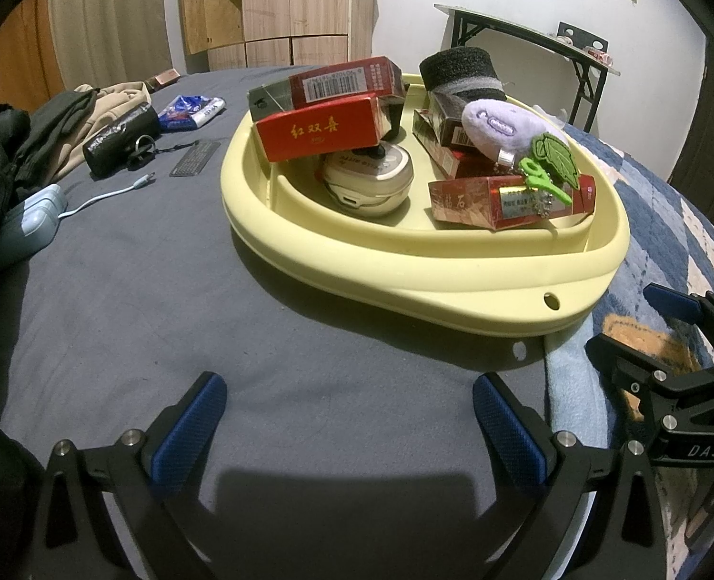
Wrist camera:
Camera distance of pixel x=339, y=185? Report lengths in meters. Approx. 0.138m
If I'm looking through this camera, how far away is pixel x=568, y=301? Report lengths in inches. Approx. 3.6in
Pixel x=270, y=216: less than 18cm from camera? Yep
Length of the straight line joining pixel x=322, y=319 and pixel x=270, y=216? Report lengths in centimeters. Approx. 4.6cm
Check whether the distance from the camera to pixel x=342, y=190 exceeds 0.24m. Nope
